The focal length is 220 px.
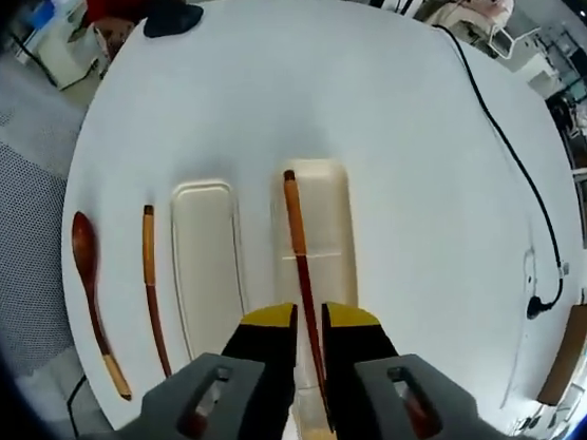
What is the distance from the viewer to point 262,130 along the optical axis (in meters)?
0.176

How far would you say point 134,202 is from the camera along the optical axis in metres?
0.157

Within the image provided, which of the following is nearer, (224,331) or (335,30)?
(224,331)

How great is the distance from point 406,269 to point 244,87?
0.725 ft

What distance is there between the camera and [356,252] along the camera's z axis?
16.5cm

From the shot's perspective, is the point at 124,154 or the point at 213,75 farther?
the point at 213,75

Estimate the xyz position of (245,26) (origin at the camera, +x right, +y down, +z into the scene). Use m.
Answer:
(-0.066, -0.244, 0.201)

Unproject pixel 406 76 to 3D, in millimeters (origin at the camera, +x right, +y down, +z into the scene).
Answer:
(137, -174, 206)

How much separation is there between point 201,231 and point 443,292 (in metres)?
0.215

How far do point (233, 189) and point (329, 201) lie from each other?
0.238 feet

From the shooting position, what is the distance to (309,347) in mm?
144

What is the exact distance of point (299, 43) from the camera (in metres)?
0.200

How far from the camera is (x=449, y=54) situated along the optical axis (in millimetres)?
234

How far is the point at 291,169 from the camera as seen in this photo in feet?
0.557

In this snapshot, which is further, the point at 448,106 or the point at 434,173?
the point at 448,106

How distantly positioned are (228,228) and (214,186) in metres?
0.035

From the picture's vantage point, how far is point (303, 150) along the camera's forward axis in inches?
6.93

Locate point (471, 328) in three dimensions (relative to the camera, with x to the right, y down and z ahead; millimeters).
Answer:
(186, 121, 160)

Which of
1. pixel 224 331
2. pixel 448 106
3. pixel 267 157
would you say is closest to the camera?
pixel 224 331

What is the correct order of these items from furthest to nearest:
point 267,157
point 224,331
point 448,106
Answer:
point 448,106, point 267,157, point 224,331

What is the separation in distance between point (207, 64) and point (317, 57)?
0.398 feet

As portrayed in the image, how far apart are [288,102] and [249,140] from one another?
5.2cm

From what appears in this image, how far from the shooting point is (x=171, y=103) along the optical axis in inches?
6.88
